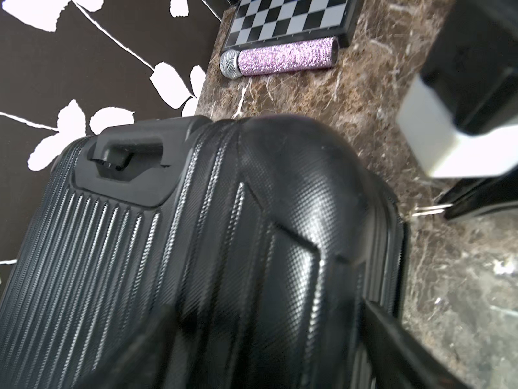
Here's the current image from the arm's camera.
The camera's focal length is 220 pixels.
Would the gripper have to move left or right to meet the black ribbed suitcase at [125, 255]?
Pretty sure it's left.
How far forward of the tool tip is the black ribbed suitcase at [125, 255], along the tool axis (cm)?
Approximately 5.0cm.
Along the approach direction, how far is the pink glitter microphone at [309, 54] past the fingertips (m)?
Looks like 0.331m.
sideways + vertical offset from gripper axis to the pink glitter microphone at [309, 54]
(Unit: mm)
Move the gripper 69mm right and 111mm up.
